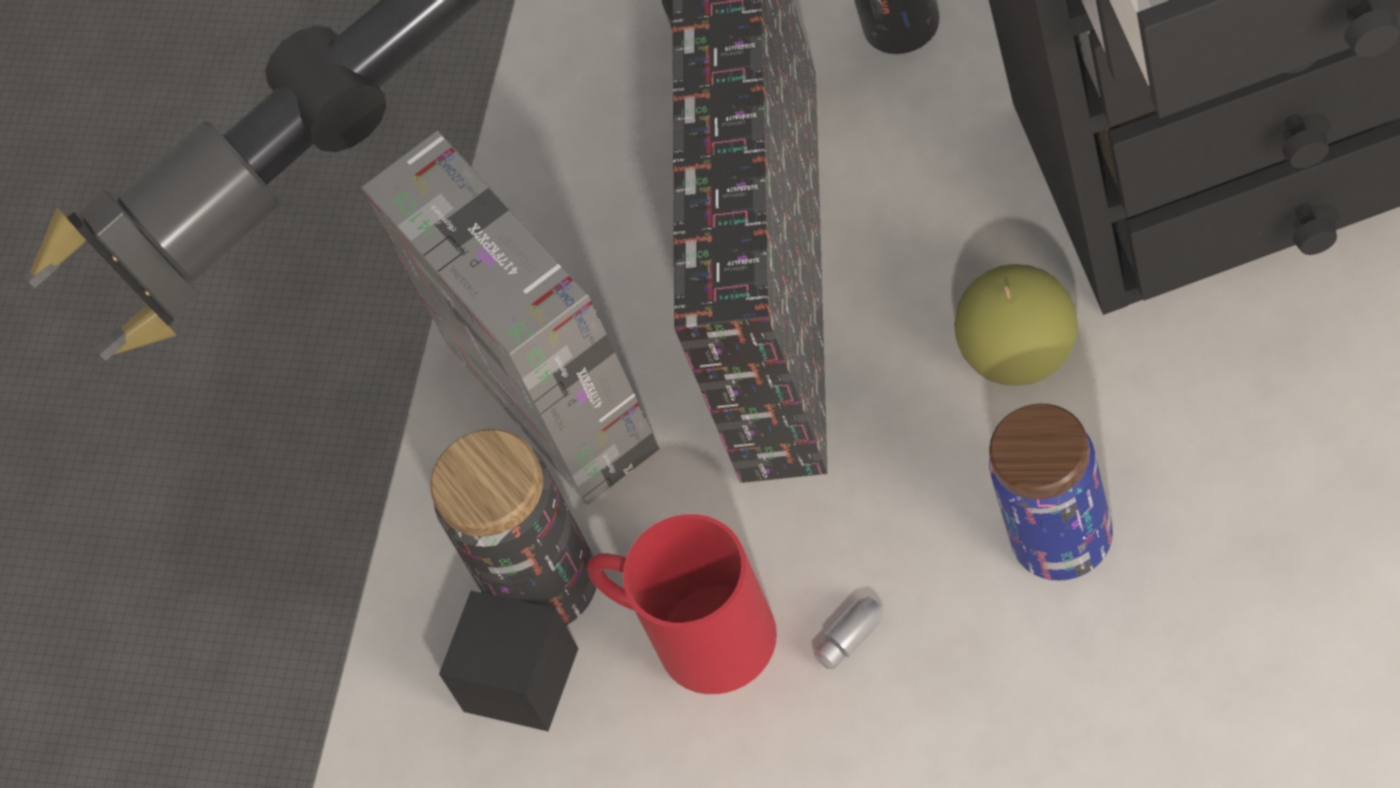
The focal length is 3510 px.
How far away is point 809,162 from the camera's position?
230.3 centimetres

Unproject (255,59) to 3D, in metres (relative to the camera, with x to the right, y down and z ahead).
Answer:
(-0.415, -0.312, 3.281)

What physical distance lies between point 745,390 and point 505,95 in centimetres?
39.1

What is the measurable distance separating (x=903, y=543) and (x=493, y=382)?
0.932 ft

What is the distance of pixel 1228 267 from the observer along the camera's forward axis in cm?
221.9

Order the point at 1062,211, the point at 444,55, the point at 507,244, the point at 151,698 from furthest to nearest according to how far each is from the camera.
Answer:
the point at 444,55 → the point at 151,698 → the point at 1062,211 → the point at 507,244

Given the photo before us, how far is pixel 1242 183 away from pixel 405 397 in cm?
109.2

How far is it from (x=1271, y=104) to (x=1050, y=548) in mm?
296

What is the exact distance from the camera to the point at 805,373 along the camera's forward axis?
218.3 centimetres

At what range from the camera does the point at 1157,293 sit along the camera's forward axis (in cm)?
222.1

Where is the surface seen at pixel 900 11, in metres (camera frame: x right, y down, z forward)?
(0.133, -0.253, 2.329)

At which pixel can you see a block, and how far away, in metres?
[509, 660], 2.149 metres

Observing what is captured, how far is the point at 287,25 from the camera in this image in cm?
329.2

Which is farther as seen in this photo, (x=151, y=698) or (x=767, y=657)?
(x=151, y=698)

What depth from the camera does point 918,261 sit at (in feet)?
7.528

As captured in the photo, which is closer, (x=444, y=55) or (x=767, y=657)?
(x=767, y=657)

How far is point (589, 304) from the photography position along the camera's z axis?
2.104 meters

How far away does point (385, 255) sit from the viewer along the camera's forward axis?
3143mm
